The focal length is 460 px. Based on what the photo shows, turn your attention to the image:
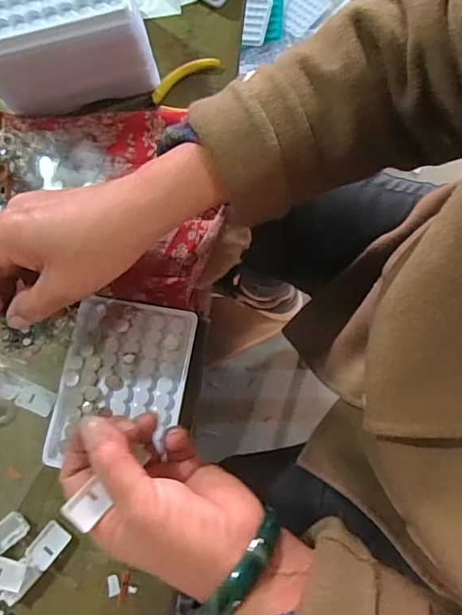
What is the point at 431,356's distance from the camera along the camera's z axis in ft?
0.757

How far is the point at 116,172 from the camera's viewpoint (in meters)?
0.381

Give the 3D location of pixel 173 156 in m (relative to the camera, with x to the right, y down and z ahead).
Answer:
(-0.035, -0.093, 0.274)

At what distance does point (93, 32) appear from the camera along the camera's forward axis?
31.4 centimetres

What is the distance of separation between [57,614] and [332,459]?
26.2cm

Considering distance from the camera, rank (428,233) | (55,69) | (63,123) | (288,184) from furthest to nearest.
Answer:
(63,123), (55,69), (288,184), (428,233)

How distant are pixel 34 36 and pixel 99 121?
3.20 inches

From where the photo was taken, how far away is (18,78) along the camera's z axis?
337 mm

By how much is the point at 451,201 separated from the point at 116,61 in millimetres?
281

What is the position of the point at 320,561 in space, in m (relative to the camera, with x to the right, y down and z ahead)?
(0.048, 0.137, 0.255)

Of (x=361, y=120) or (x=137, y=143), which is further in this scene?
(x=137, y=143)

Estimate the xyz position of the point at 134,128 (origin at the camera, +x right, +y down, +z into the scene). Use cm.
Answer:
(-8.2, -15.3, 37.8)

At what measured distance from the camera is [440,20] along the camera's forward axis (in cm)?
23.9

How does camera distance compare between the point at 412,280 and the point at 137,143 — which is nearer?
the point at 412,280

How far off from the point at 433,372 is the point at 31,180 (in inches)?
13.04

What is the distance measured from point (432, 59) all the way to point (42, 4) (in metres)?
0.264

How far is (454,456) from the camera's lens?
0.799ft

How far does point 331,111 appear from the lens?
267 millimetres

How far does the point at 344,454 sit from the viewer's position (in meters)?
0.461

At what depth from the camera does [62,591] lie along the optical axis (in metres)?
0.338

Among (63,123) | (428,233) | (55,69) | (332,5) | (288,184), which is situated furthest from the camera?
(332,5)

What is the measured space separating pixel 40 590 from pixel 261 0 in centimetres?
91.3
